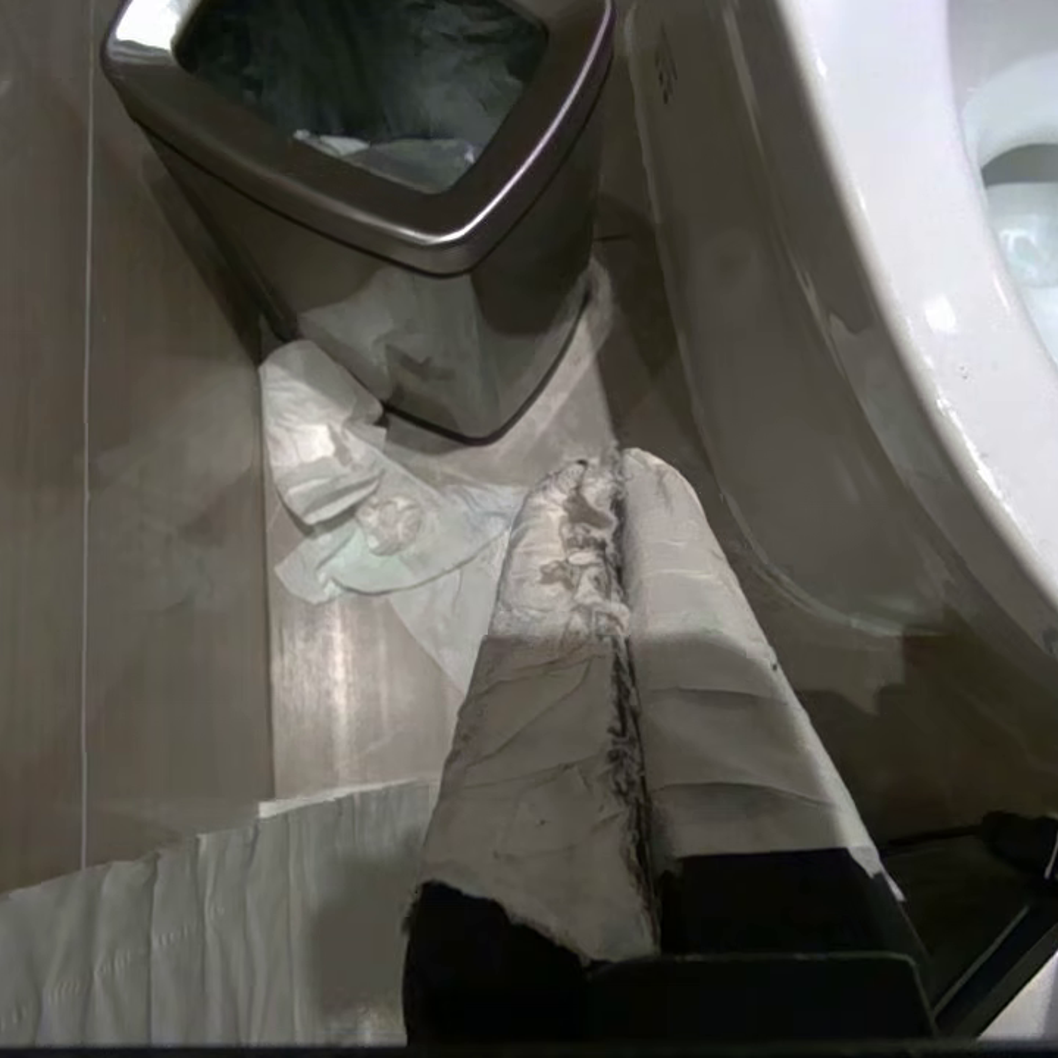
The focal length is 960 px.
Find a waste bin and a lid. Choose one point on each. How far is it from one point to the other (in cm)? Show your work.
Waste bin: pixel (384, 254), depth ≈ 45.9 cm
Lid: pixel (194, 53), depth ≈ 49.2 cm
Gap in the image plane ≈ 15.5 cm
Depth gap = 49.2 − 45.9 = 3.3 cm
Straight-line distance = √(gap in the image plane² + depth gap²) = √(15.5² + 3.3²) = 15.8 cm
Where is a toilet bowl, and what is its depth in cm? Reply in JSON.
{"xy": [1057, 222], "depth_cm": 52.1}
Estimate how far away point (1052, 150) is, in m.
0.495
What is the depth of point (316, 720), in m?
0.649
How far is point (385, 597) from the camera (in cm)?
67.7
